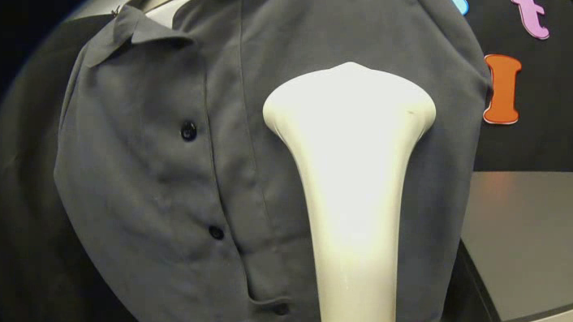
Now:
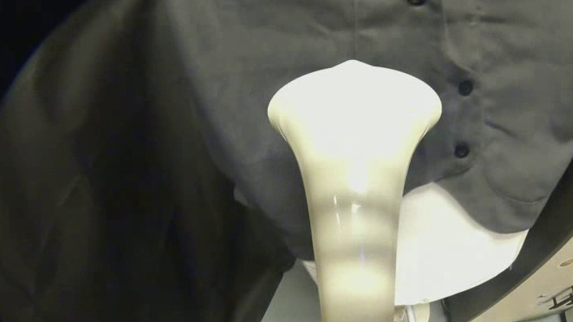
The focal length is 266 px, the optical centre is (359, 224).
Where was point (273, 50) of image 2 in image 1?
[148, 272]
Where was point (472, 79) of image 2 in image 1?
[285, 301]
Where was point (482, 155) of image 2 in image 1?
out of view
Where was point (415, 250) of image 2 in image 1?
out of view
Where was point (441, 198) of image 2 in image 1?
out of view
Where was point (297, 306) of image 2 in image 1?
out of view
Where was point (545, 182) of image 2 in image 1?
out of view
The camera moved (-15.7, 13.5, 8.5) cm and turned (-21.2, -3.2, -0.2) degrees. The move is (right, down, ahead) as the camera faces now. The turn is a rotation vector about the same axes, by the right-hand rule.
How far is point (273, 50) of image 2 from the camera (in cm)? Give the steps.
In image 1: (148, 272)
Lens distortion: too large to triangulate
Depth ≈ 16.2 cm
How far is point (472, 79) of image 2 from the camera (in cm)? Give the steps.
In image 1: (285, 301)
Lens distortion: too large to triangulate
Depth ≈ 18.2 cm
